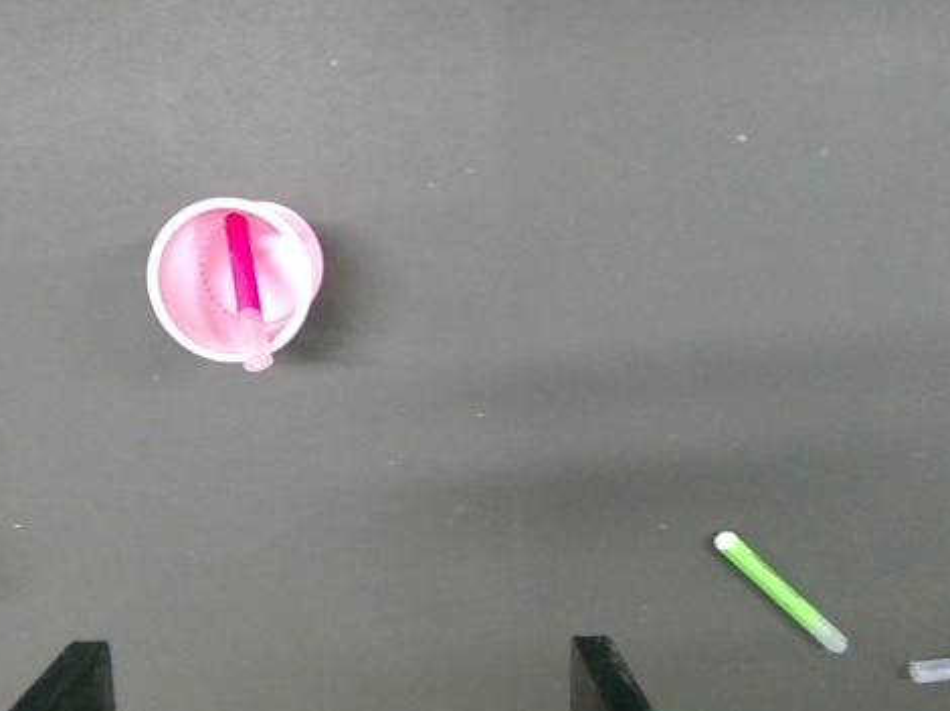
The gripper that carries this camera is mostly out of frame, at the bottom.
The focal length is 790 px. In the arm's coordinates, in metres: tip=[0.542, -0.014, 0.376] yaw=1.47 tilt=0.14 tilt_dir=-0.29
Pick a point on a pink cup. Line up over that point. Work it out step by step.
Pink cup: at (188, 269)
Spot straight below the gripper: (393, 362)
Gap right in the image ≈ -0.125 m
Gap up in the image ≈ 0.068 m
Image right, in the arm's axes = (cos(yaw), sin(yaw)) = (cos(1.47), sin(1.47)) = (0.101, 0.995)
Image up, in the arm's axes = (-sin(yaw), cos(yaw)) = (-0.995, 0.101)
Move = gap right × image right + gap up × image up = -0.125 × (0.101, 0.995) + 0.068 × (-0.995, 0.101) = (-0.080, -0.118) m
New position = tip + move = (0.542, -0.014) + (-0.080, -0.118) = (0.462, -0.132) m
Length of the move = √((-0.080)² + (-0.118)²) = 0.143 m
Already lined up (within 0.02 m)? 0.143 ≥ 0.02, so no
